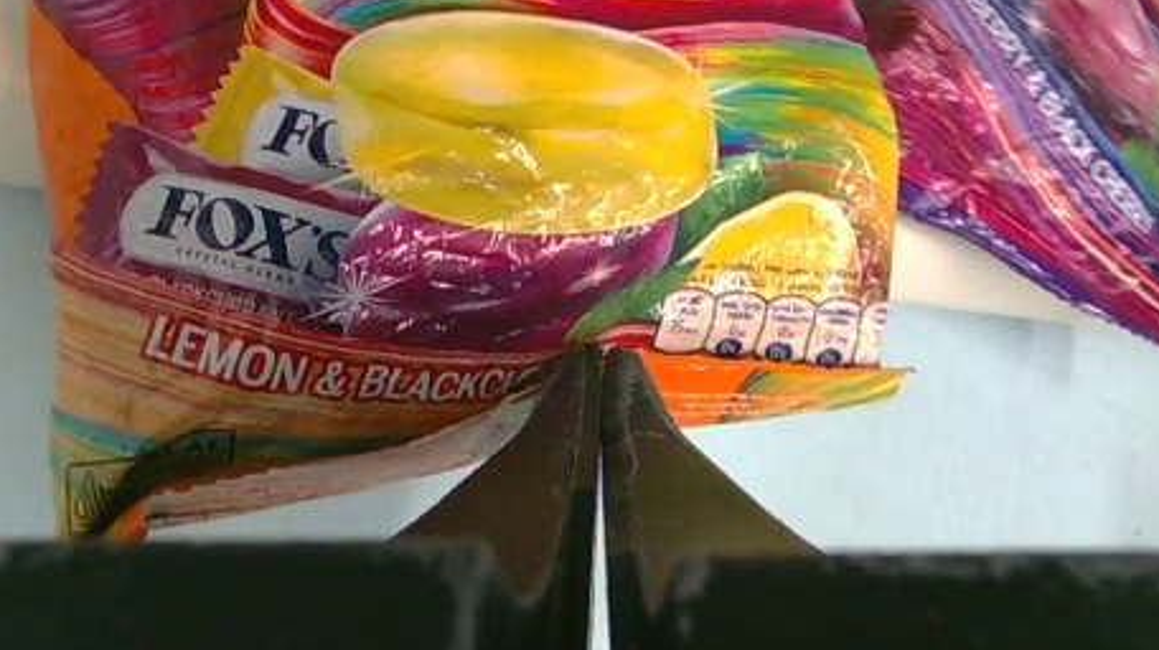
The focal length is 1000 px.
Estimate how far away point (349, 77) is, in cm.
12.4
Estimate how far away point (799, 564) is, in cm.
3.4
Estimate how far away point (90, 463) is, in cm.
11.7
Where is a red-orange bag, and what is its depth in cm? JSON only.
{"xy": [451, 100], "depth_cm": 12.6}
